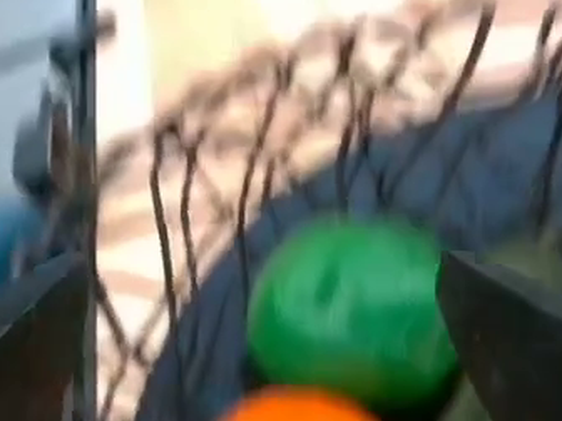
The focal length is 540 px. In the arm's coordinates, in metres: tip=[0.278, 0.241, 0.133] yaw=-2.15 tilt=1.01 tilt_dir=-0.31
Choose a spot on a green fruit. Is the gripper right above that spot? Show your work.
Green fruit: at (352, 306)
Spot straight below the gripper: (334, 364)
Offset right in the image ~ 0.008 m
Offset up in the image ~ 0.016 m
Image right, in the arm's axes = (cos(yaw), sin(yaw)) = (cos(-2.15), sin(-2.15)) = (-0.547, -0.837)
Image up, in the arm's axes = (-sin(yaw), cos(yaw)) = (0.837, -0.547)
Move = offset right * image right + offset up * image up = 0.008 * (-0.547, -0.837) + 0.016 * (0.837, -0.547) = (0.009, -0.015) m
Goal = tip + move = (0.278, 0.241) + (0.009, -0.015) = (0.287, 0.226) m
Distance to move = sqrt(0.009**2 + (-0.015)**2) = 0.017 m
Lined up (within 0.02 m)? 0.017 < 0.02, so yes
